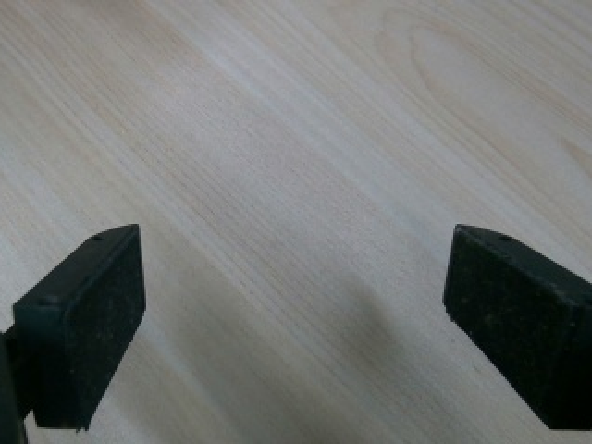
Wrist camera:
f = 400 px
> For the log: distance between the spot at pixel (485, 396) and the spot at pixel (317, 174) in inches?
3.4 inches
> So how far away from us is the spot at pixel (160, 65) in this picture in inches?
5.8 inches
> In terms of depth, which comes first from the camera: the spot at pixel (463, 93) or the spot at pixel (282, 308)?
the spot at pixel (282, 308)
